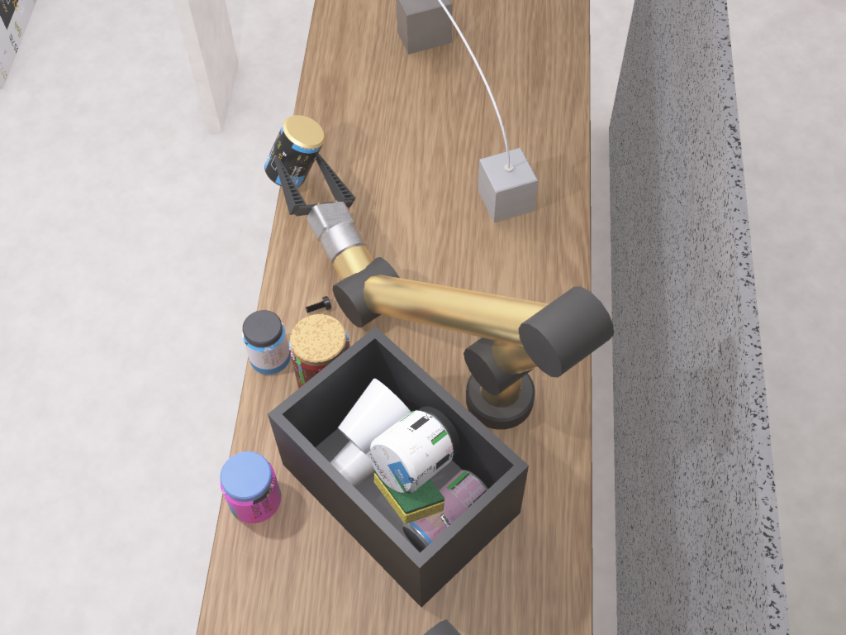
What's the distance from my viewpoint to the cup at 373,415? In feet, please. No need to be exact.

5 ft

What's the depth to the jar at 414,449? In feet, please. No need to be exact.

5 ft

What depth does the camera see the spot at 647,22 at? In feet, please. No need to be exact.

8 ft

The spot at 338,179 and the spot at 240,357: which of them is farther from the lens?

the spot at 240,357

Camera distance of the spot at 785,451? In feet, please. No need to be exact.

8 ft

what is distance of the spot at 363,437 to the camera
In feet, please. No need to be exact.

5 ft

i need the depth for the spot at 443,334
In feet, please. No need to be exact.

6 ft

